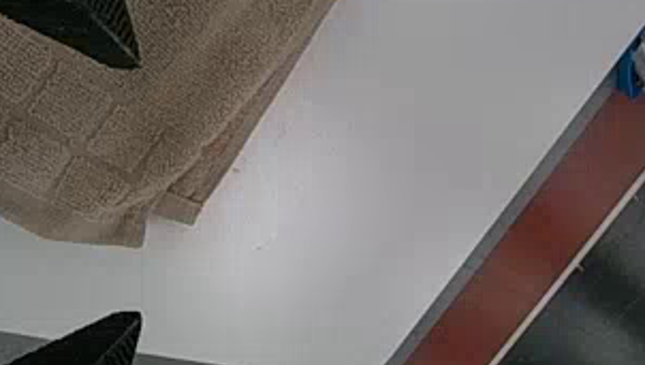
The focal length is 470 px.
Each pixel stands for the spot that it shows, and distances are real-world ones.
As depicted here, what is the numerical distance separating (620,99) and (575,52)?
210.8 cm

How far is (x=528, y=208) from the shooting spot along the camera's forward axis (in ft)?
7.12

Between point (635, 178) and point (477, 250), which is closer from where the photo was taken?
point (477, 250)

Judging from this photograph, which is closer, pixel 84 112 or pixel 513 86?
pixel 84 112

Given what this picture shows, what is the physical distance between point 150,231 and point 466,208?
0.27m

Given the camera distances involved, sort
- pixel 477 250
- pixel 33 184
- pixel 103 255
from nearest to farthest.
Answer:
pixel 33 184, pixel 103 255, pixel 477 250

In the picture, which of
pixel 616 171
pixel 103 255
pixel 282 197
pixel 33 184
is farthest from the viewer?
pixel 616 171

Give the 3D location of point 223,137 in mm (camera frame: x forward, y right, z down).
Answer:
(253, -54, -24)

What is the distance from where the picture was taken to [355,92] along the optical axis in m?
0.30

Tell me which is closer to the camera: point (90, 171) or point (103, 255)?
point (90, 171)

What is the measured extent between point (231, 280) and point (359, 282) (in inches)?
4.57

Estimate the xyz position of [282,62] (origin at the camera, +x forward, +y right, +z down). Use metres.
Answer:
(0.250, -0.021, -0.064)

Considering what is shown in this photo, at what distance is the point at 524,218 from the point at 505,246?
16.2 centimetres

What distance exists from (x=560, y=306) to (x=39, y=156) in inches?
130.94

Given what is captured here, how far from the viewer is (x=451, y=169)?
1.237ft

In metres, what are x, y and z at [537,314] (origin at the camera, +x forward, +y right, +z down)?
(2.810, 1.317, 0.814)

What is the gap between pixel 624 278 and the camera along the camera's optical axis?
132.18 inches

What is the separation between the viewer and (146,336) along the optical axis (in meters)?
0.30

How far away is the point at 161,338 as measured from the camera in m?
0.30

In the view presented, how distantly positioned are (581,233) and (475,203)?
2.58 metres

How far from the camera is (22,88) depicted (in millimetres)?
203

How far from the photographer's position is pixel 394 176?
1.142 feet

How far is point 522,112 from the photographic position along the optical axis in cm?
38.7
